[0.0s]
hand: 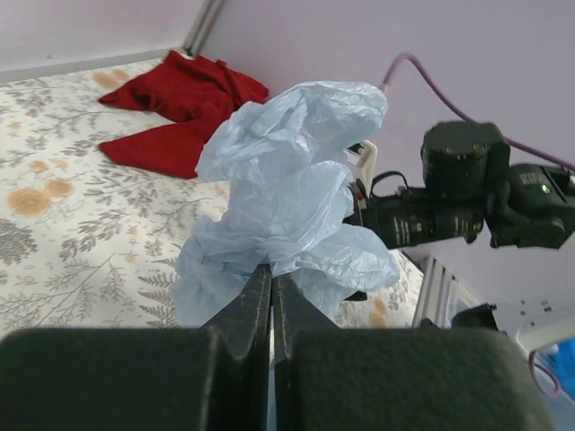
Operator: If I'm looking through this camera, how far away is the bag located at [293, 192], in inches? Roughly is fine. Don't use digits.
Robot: six inches
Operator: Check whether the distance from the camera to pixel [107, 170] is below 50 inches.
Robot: yes
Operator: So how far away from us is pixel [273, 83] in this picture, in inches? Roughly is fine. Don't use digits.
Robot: thirty-four inches
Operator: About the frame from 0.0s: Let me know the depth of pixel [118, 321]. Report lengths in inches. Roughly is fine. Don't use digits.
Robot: sixteen inches
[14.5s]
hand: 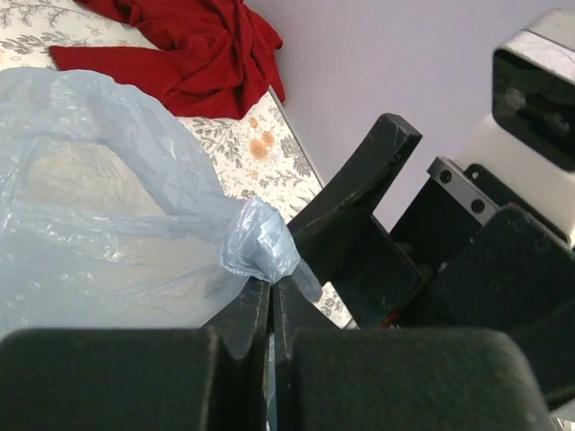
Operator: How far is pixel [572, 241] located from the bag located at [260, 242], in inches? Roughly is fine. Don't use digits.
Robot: five inches
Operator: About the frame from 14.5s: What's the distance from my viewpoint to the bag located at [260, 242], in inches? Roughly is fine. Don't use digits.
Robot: five inches
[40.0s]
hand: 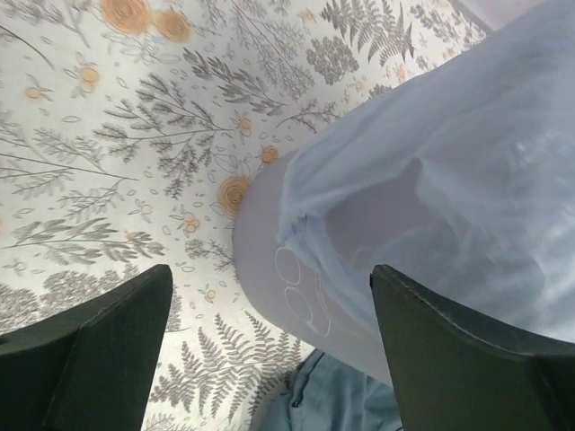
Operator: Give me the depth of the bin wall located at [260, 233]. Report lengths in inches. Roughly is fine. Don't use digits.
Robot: twelve inches
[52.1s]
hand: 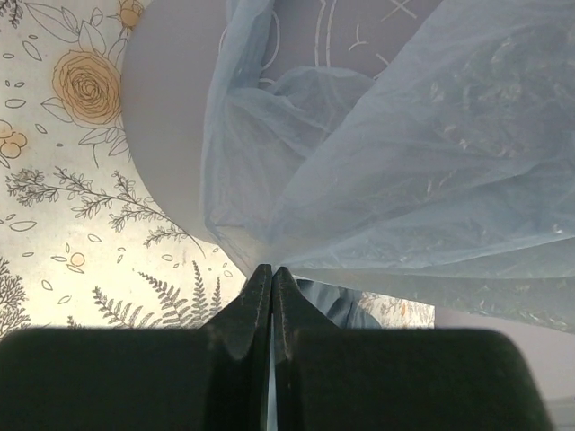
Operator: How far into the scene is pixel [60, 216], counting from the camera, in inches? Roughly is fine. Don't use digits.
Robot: eight inches
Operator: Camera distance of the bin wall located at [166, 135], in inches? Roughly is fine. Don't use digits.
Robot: eight inches
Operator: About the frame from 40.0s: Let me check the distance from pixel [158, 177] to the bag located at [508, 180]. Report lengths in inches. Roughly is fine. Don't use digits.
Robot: eleven inches
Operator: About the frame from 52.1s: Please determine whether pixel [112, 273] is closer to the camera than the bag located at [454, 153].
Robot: no
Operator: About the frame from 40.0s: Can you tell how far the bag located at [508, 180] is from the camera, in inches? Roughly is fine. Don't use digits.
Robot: five inches
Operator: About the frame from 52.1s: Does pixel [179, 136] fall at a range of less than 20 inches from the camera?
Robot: yes
